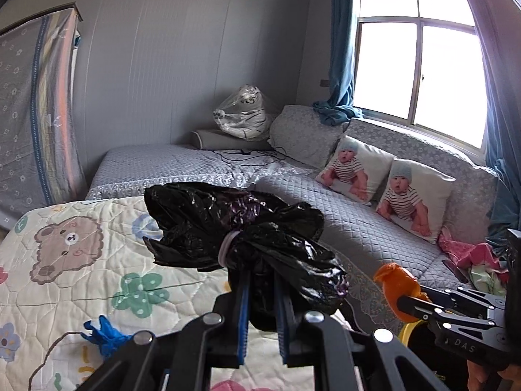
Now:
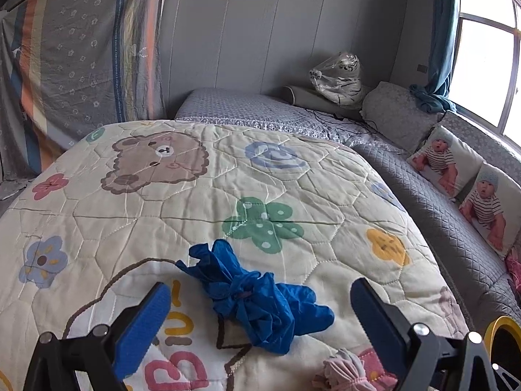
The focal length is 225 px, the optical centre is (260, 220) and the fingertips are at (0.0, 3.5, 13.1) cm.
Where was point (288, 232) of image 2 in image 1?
[157, 297]
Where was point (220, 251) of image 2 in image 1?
[102, 323]
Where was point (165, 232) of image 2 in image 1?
[75, 312]
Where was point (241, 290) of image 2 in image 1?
[114, 348]
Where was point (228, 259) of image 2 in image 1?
[107, 328]
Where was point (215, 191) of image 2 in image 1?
[105, 273]
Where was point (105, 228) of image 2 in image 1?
[38, 313]
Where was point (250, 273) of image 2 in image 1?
[116, 337]
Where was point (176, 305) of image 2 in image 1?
[86, 362]
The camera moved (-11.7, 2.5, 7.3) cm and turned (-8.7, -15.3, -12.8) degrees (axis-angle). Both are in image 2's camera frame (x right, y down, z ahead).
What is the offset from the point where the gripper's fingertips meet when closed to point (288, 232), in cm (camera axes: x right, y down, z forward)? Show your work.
In image 1: (157, 297)
Lens distortion: too large to triangulate
Estimated depth ≈ 26.0 cm
Right of the camera = (x - centre x) * depth / focal length = (288 - 260) * 26.0 / 225 = 3.2 cm
Down from the camera = (y - centre y) * depth / focal length = (232 - 220) * 26.0 / 225 = 1.4 cm
From the fingertips = (right, down, depth) - fingertips = (3.2, 1.4, 26.0) - (0.0, 3.5, 13.1) = (3.2, -2.1, 12.9) cm
If I closed now, would that point be between the fingertips? no
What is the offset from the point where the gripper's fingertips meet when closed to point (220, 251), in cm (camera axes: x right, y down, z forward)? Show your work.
In image 1: (102, 323)
Lens distortion: too large to triangulate
Estimated depth ≈ 17.6 cm
Right of the camera = (x - centre x) * depth / focal length = (220 - 260) * 17.6 / 225 = -3.1 cm
Down from the camera = (y - centre y) * depth / focal length = (251 - 220) * 17.6 / 225 = 2.4 cm
From the fingertips = (right, down, depth) - fingertips = (-3.1, 2.4, 17.6) - (0.0, 3.5, 13.1) = (-3.1, -1.1, 4.5) cm
If I closed now, would that point be between the fingertips? no
